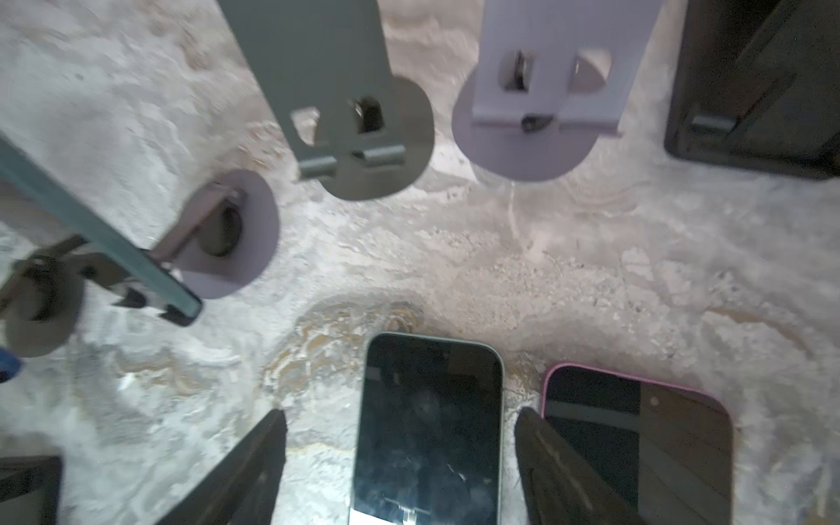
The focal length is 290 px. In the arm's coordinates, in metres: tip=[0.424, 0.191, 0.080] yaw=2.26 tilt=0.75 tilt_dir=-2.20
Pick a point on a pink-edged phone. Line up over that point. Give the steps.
Pink-edged phone: at (649, 431)
Where the gripper would land: (430, 395)
Offset right in the picture ≈ 0.095 m
Offset up in the picture ≈ -0.010 m
Picture right, in the arm's axes = (cos(yaw), sin(yaw)) = (cos(2.26), sin(2.26)) = (-0.636, 0.772)
Picture up, in the arm's axes = (-sin(yaw), cos(yaw)) = (-0.772, -0.636)
Move = offset right × picture right + offset up × picture up = 0.095 × (-0.636, 0.772) + (-0.010) × (-0.772, -0.636) = (-0.053, 0.080) m
New position = tip + move = (0.424, 0.191) + (-0.053, 0.080) = (0.371, 0.271) m
Length of the move = √((-0.053)² + 0.080²) = 0.096 m
Already lined up (within 0.02 m)? 0.096 ≥ 0.02, so no
